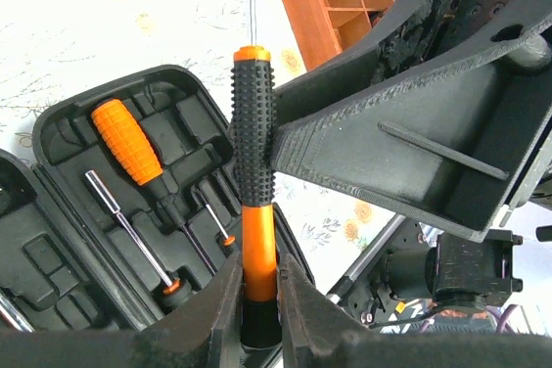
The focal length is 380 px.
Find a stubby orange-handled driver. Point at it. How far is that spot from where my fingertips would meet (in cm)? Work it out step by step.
Where the fingertips would meet: pixel (261, 261), depth ~ 14.9 cm
Stubby orange-handled driver: pixel (253, 108), depth ~ 10.6 cm
Forward = object depth - fingertip depth = 10.6 - 14.9 = -4.3 cm
Right of the fingertips ~ -0.1 cm
Down from the fingertips ~ -4.8 cm
Total distance = sqrt(forward**2 + right**2 + down**2) = sqrt((-4.3)**2 + (-0.1)**2 + (-4.8)**2) = 6.4 cm
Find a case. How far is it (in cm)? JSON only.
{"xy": [45, 240], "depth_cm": 23.2}
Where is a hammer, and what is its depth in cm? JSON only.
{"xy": [8, 310], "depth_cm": 21.8}
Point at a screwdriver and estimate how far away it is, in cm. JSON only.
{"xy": [123, 135], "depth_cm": 26.9}
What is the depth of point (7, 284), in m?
0.217
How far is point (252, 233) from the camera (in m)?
0.118
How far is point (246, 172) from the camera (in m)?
0.113
